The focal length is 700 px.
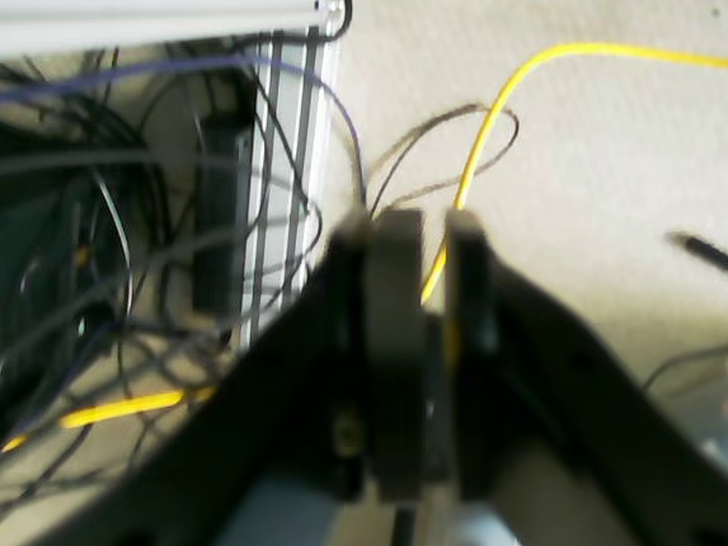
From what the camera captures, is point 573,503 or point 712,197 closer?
point 573,503

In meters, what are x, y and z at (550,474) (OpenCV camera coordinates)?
(0.021, 0.023, 0.076)

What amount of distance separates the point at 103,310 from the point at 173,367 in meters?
0.102

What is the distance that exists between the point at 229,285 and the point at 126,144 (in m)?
0.173

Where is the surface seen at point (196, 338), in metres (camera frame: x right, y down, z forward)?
(-0.170, 0.068, 0.736)

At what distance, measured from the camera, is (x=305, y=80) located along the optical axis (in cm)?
63.4

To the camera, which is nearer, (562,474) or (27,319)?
(562,474)

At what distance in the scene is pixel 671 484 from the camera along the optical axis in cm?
6.2

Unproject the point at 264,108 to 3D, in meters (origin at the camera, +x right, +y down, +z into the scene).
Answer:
(-0.086, -0.147, 0.640)

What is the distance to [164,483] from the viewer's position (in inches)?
2.67

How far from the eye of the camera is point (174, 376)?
785mm

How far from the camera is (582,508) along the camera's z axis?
6.8 cm

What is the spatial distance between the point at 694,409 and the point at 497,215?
299mm

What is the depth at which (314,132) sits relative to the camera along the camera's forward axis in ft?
2.172

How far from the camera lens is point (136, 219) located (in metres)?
0.721

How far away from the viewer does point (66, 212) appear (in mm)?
642

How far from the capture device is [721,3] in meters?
0.593

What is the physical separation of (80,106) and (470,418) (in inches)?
28.10

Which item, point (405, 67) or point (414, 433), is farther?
point (405, 67)

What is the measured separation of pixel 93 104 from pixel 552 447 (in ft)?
2.392

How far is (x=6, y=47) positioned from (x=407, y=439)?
7.41 inches
